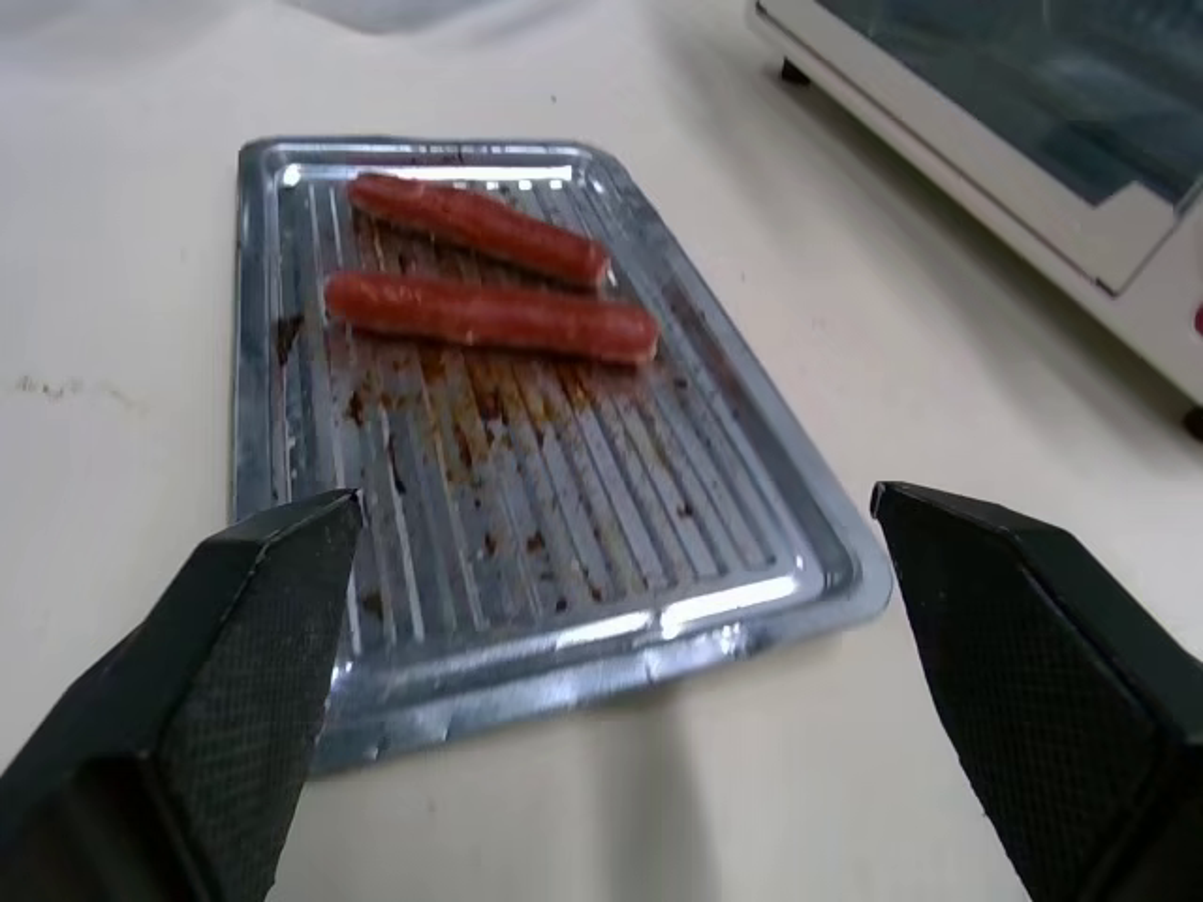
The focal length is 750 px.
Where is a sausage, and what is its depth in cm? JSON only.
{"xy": [461, 217], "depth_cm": 24.8}
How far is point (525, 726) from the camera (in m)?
0.156
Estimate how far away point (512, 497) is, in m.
0.191
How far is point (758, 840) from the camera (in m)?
0.144
